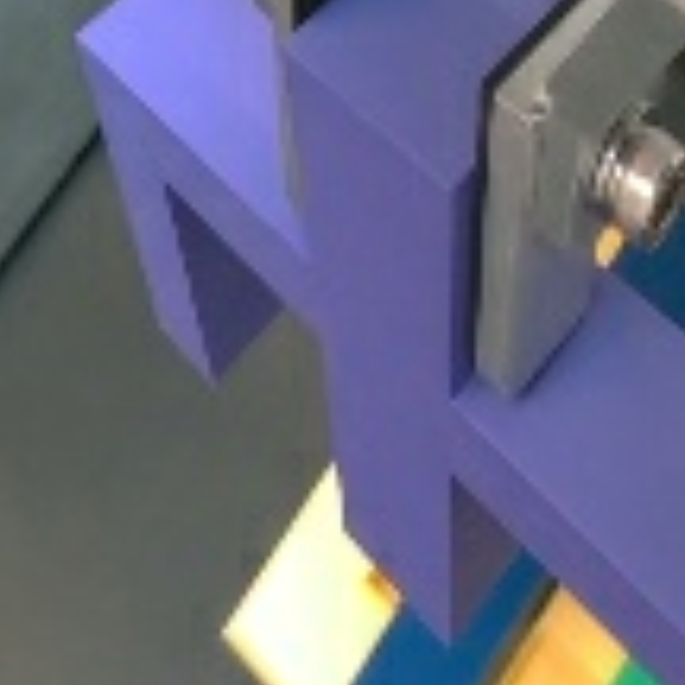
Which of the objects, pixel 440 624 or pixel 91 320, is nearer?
pixel 440 624

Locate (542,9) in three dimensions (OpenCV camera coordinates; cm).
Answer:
(2.6, -3.3, 13.2)

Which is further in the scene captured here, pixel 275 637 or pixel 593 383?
pixel 275 637

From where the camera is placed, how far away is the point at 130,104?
18.7cm

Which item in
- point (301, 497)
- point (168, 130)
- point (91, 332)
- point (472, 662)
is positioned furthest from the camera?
point (91, 332)

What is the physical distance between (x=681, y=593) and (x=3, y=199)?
0.483 metres

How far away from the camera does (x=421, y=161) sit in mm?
123

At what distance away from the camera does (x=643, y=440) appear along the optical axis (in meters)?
0.139

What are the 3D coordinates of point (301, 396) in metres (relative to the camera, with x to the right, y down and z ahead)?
(-0.020, 0.021, 0.490)

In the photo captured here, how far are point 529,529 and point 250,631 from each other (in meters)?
0.274

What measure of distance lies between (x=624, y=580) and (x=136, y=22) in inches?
4.63

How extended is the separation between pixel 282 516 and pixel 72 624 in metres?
0.111

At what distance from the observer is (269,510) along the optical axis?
1.562 feet

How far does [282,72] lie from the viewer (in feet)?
0.490

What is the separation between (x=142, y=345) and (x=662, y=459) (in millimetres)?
411

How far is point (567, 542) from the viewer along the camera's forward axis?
5.48 inches

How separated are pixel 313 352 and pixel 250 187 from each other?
1.080 ft

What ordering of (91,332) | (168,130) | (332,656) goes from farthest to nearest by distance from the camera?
(91,332) > (332,656) > (168,130)

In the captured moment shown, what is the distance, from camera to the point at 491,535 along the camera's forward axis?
0.186 metres

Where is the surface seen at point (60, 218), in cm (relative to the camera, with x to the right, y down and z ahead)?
(-15.5, -5.0, 55.7)

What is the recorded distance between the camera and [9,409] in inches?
20.76

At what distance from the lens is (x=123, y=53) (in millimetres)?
186

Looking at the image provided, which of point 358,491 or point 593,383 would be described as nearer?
point 593,383
